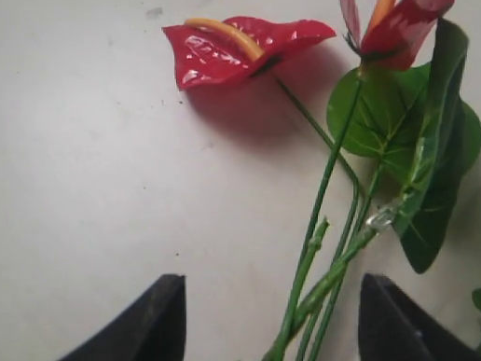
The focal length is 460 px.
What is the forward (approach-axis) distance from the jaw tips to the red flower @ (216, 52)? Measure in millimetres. 152 millimetres
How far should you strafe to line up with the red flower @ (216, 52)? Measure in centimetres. 3 centimetres to the left
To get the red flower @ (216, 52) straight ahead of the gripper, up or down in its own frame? up
